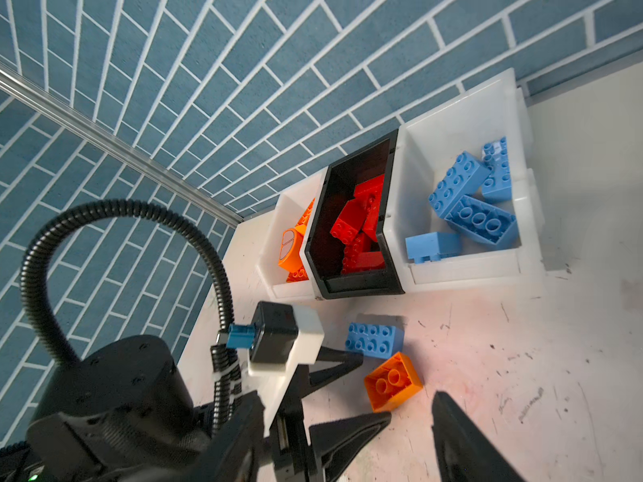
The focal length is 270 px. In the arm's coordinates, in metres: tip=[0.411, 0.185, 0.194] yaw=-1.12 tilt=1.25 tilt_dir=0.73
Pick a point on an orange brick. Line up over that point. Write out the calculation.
Orange brick: at (394, 382)
Going straight down, the gripper lands at: (499, 451)
Gap right in the picture ≈ -0.072 m
Gap up in the picture ≈ 0.053 m
Picture right, in the arm's axes = (cos(yaw), sin(yaw)) = (cos(-1.12), sin(-1.12)) = (0.436, -0.900)
Picture up, in the arm's axes = (-sin(yaw), cos(yaw)) = (0.900, 0.436)
Move = gap right · picture right + gap up · picture up = -0.072 · (0.436, -0.900) + 0.053 · (0.900, 0.436) = (0.016, 0.088) m
Goal = tip + move = (0.411, 0.185) + (0.016, 0.088) = (0.427, 0.273) m
Distance to move = √(0.016² + 0.088²) = 0.089 m
Lined up before moving (within 0.02 m)? 0.089 ≥ 0.02, so no
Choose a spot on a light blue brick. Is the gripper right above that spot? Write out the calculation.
Light blue brick: at (466, 176)
Going straight down, the gripper lands at: (499, 451)
Gap right in the picture ≈ 0.055 m, after correcting for the viewing angle (in raw pixels, the point is left of the landing spot)
Gap up in the picture ≈ 0.217 m
Picture right, in the arm's axes = (cos(yaw), sin(yaw)) = (cos(-1.12), sin(-1.12)) = (0.436, -0.900)
Picture up, in the arm's axes = (-sin(yaw), cos(yaw)) = (0.900, 0.436)
Move = gap right · picture right + gap up · picture up = 0.055 · (0.436, -0.900) + 0.217 · (0.900, 0.436) = (0.219, 0.045) m
Goal = tip + move = (0.411, 0.185) + (0.219, 0.045) = (0.630, 0.230) m
Distance to move = √(0.219² + 0.045²) = 0.224 m
Lined up (within 0.02 m)? 0.224 ≥ 0.02, so no
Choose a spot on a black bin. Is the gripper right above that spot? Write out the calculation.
Black bin: at (369, 161)
Going straight down, the gripper lands at: (499, 451)
Gap right in the picture ≈ -0.043 m
Gap up in the picture ≈ 0.308 m
Picture right, in the arm's axes = (cos(yaw), sin(yaw)) = (cos(-1.12), sin(-1.12)) = (0.436, -0.900)
Picture up, in the arm's axes = (-sin(yaw), cos(yaw)) = (0.900, 0.436)
Move = gap right · picture right + gap up · picture up = -0.043 · (0.436, -0.900) + 0.308 · (0.900, 0.436) = (0.258, 0.173) m
Goal = tip + move = (0.411, 0.185) + (0.258, 0.173) = (0.669, 0.358) m
Distance to move = √(0.258² + 0.173²) = 0.311 m
Lined up (within 0.02 m)? 0.311 ≥ 0.02, so no
